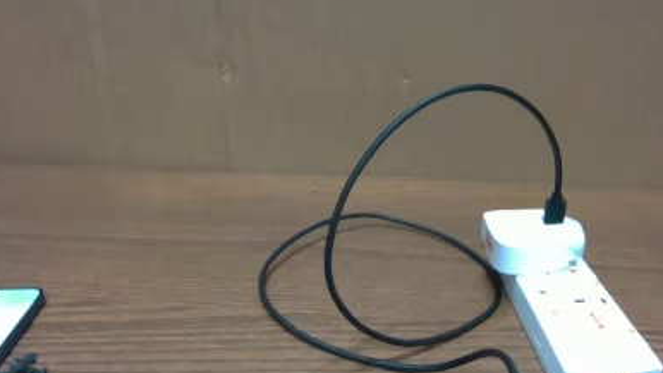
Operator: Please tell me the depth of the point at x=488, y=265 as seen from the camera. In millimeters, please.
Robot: Around 452 millimeters.
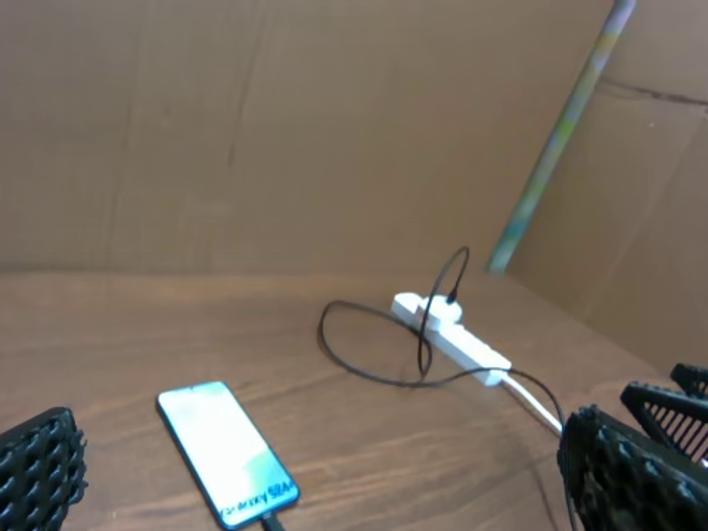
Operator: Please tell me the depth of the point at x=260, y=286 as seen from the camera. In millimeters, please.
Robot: Around 736 millimeters.
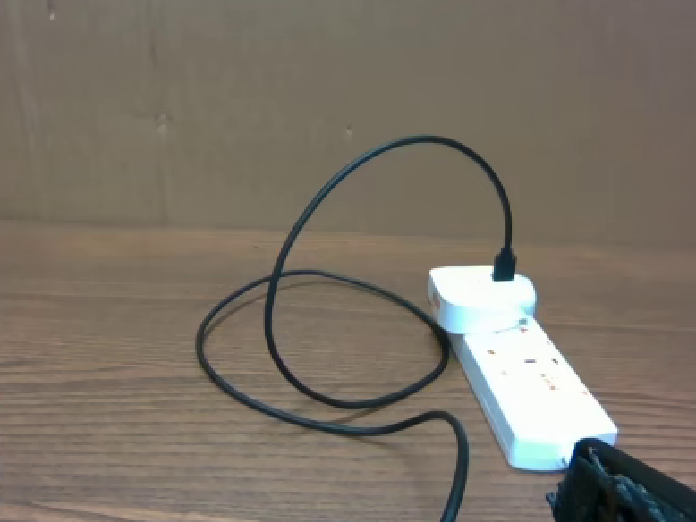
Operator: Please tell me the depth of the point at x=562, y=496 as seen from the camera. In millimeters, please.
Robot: Around 102 millimeters.
